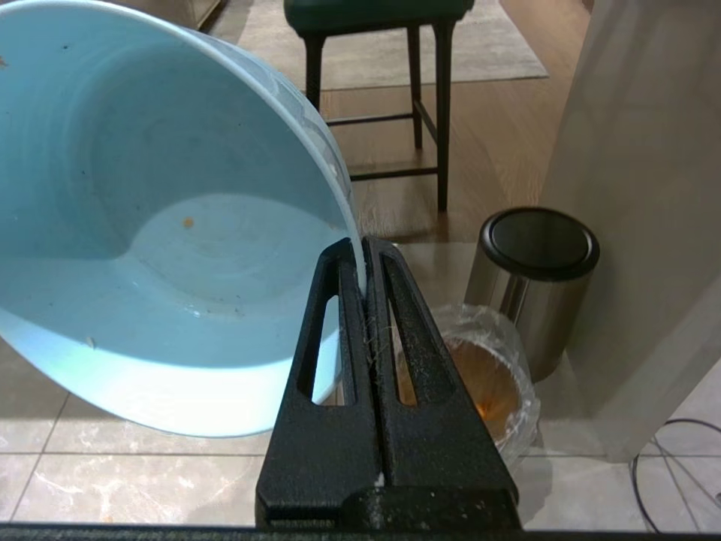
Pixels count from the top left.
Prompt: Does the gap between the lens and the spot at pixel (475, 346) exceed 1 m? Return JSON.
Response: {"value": false}

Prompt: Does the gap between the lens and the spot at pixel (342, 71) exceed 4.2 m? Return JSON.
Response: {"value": false}

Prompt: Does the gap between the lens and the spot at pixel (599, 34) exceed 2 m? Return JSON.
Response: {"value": false}

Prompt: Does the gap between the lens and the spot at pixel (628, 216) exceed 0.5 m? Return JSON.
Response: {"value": true}

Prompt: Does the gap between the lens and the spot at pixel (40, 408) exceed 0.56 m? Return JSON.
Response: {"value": true}

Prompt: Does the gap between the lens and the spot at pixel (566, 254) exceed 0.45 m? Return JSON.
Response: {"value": true}

